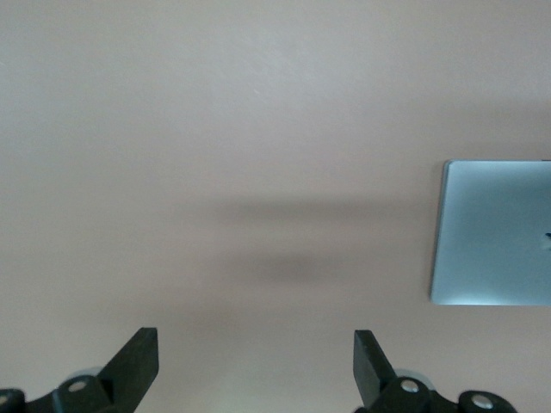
Input: How far is the laptop at <492, 253> displaced sideways from the gripper fingers? (in cm)
Output: 30.9 cm to the right
Input: How far past the fingertips, in the pointing direction, is the laptop at <492, 253>? (in cm)
Output: about 29.7 cm
